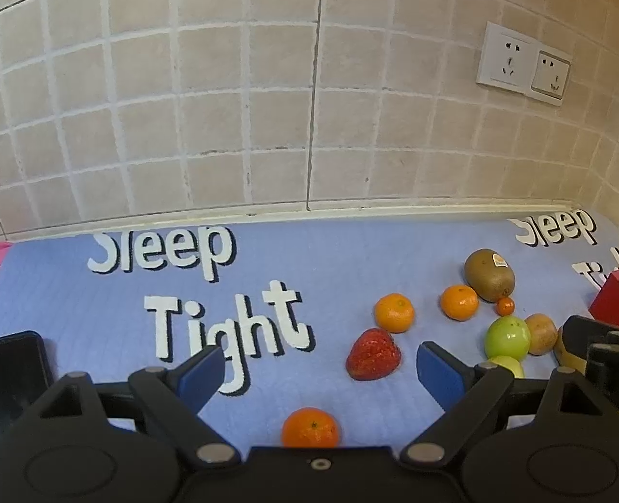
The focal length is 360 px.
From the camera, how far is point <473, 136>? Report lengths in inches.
Approximately 17.9in.
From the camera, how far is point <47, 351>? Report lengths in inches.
Approximately 11.4in.
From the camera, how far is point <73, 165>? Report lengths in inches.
Approximately 15.1in.
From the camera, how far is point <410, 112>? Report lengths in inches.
Approximately 16.7in.
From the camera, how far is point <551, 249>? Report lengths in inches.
Approximately 18.9in.
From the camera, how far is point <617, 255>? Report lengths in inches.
Approximately 17.3in.
